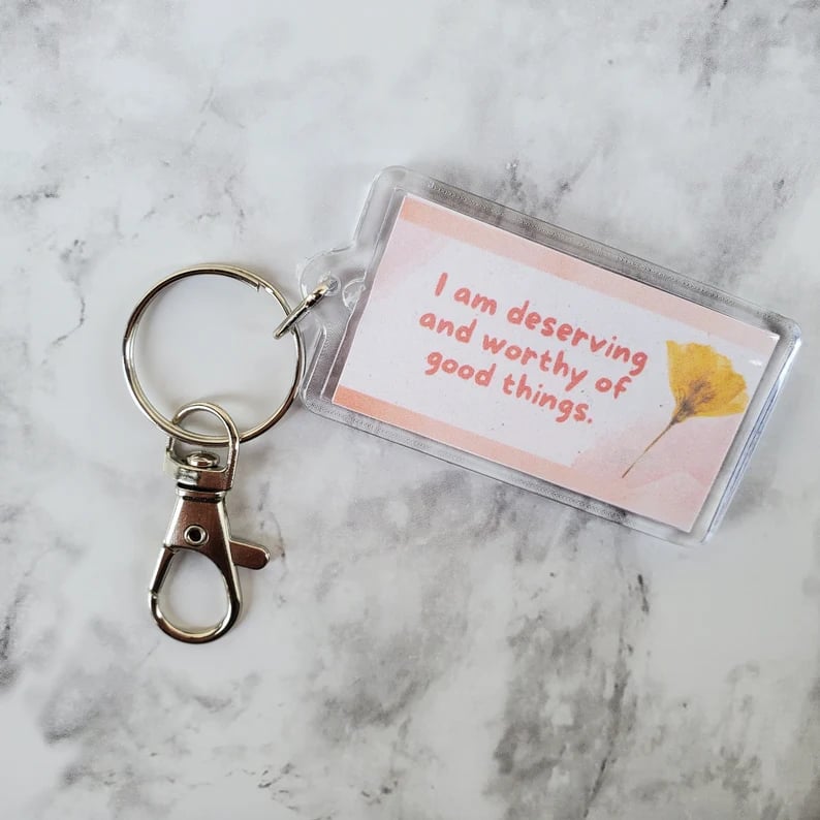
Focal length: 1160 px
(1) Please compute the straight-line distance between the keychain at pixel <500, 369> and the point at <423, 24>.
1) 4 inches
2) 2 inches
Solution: 2
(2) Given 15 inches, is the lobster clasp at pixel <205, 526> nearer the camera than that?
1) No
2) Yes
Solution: 2
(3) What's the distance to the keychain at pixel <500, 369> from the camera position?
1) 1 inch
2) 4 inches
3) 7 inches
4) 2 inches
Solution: 3
